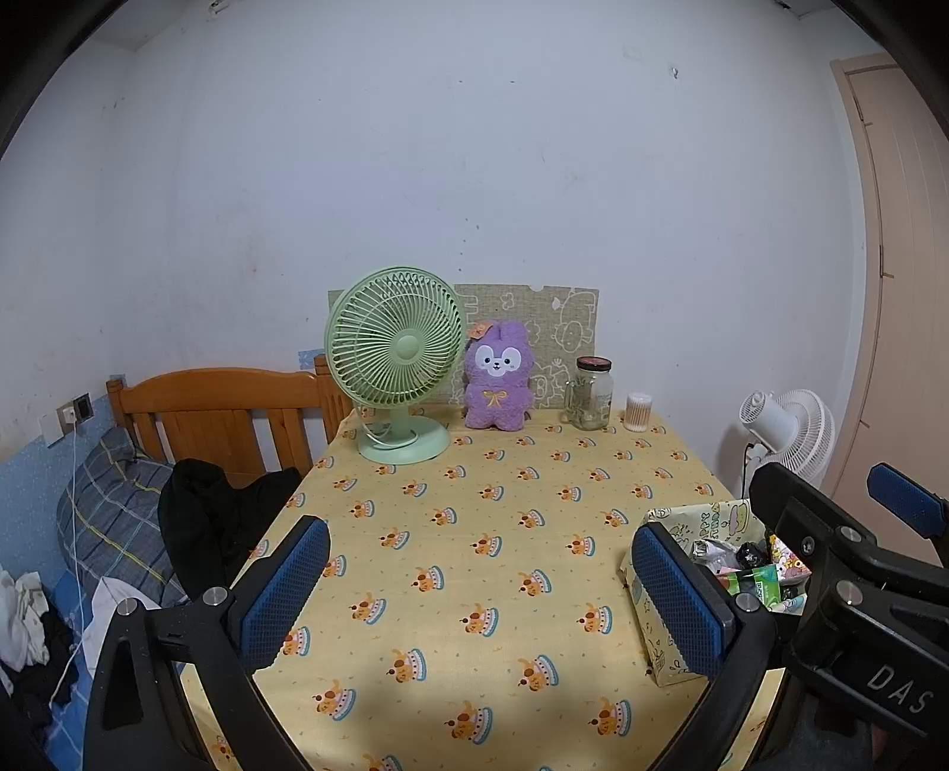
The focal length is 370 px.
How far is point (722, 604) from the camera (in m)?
0.063
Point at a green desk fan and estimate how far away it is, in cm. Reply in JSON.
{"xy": [396, 368], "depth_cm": 51.5}
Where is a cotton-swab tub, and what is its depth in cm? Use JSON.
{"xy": [638, 411], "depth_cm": 71.9}
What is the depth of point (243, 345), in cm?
77.5
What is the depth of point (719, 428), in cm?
87.8
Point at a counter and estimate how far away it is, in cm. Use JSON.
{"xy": [505, 522], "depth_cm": 47.5}
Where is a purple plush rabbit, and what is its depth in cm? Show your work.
Position in the image: (497, 385)
Opposite edges: (499, 322), (499, 430)
Span in the image = 430 - 322 = 108 px
True span: about 22.5 cm
Distance = focal length * true span / span in the image = 370 * 22.5 / 108 = 77.1 cm
